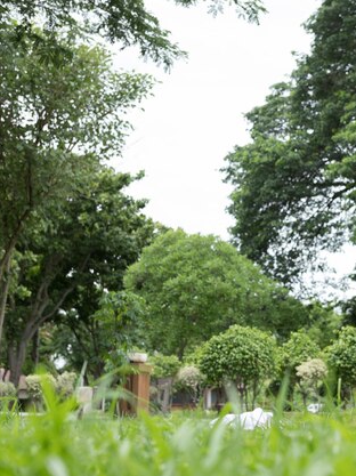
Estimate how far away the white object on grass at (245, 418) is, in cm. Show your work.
Edges: (210, 424), (271, 412)
True size ≈ 16.9 cm
Size in pixels = √((271 - 210)² + (424 - 412)²) = 62 px
Focal length ≈ 840 px
Depth = focal length × true size / size in pixels = 840 × 16.9 / 62 = 229.0 cm
